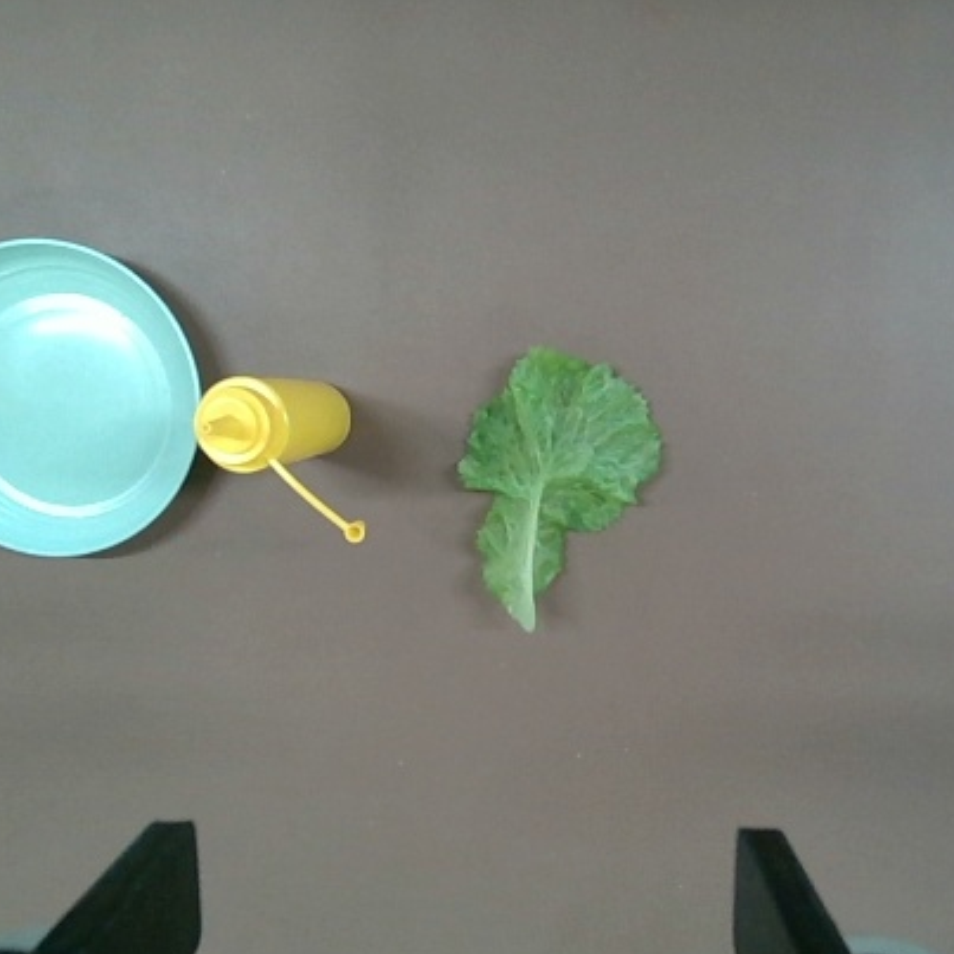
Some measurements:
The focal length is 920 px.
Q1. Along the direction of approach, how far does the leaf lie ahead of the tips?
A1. 16.5 inches

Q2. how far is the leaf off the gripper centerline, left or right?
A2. 1.3 inches to the right

